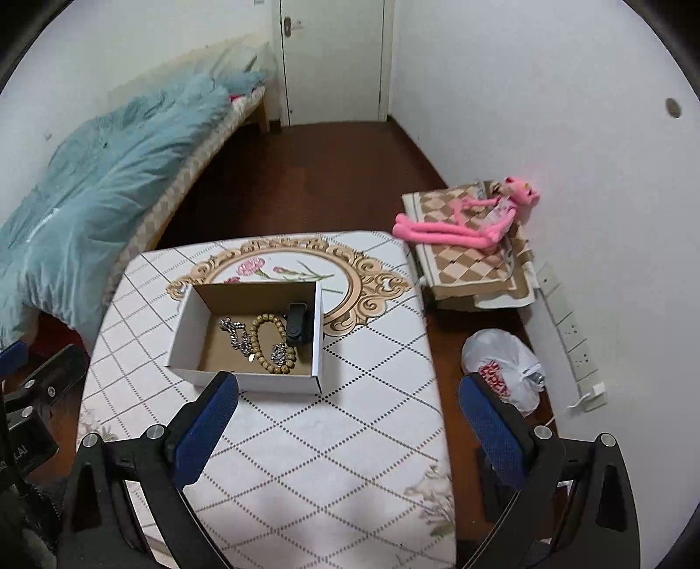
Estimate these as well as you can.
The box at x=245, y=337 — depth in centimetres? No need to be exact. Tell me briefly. About 35 cm from the camera.
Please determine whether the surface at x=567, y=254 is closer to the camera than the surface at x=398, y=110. yes
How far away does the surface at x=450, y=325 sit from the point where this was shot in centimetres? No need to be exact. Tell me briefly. 86 cm from the camera.
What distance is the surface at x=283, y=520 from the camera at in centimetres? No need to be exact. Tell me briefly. It's 22 cm away.
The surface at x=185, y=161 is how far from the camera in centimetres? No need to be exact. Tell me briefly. Roughly 69 cm from the viewpoint.
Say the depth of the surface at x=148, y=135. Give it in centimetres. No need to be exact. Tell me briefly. Maybe 60 cm.
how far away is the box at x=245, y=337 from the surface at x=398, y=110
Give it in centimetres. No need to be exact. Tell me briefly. Straight line: 215 cm.
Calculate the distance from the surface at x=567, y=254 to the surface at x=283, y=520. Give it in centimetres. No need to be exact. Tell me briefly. Just about 82 cm.
